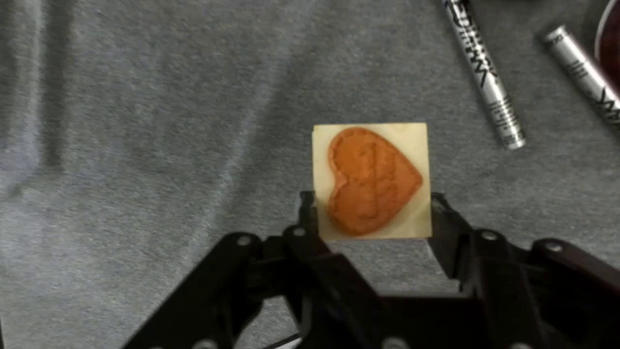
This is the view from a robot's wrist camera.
How wide does the hand have to open to take the small pale wooden box, in inches? Format: JSON
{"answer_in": 2.0}

Is the breadth of the heart-printed block smaller than 3.1 inches? Format: JSON
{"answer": true}

I want to know how far the small pale wooden box is from the camera. Answer in inches. Format: JSON
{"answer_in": 6.0}

Tell me the distance between the heart-printed block located at (379, 181) and the small pale wooden box located at (410, 224). Answer in inches. Format: JSON
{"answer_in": 0.9}

